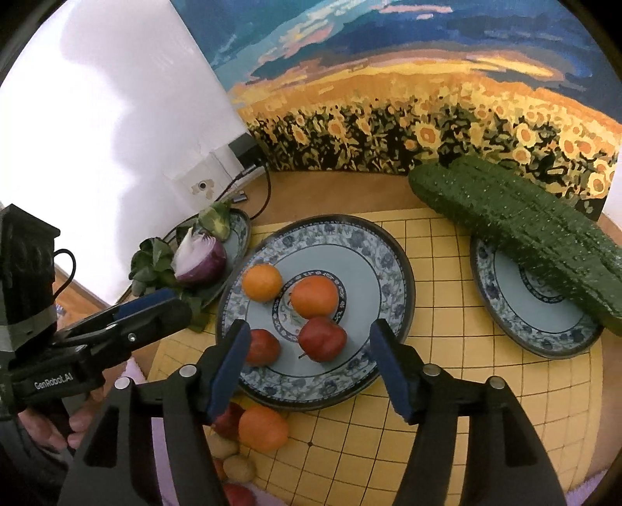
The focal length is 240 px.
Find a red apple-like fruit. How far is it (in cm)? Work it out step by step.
Position in the image: (322, 339)
Edge pixels: (303, 326), (339, 353)
Span in pixels = sqrt((339 - 303)^2 + (353 - 326)^2) = 45 px
True span ≈ 3.0 cm
Depth = focal length * true span / span in pixels = 240 * 3.0 / 45 = 16.0 cm
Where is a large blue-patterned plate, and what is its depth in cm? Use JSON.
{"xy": [348, 250], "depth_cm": 21.2}
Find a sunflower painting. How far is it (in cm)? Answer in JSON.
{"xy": [387, 86], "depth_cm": 17.6}
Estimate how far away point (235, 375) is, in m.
0.087
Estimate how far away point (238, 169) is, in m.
0.383
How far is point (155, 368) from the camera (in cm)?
23.4
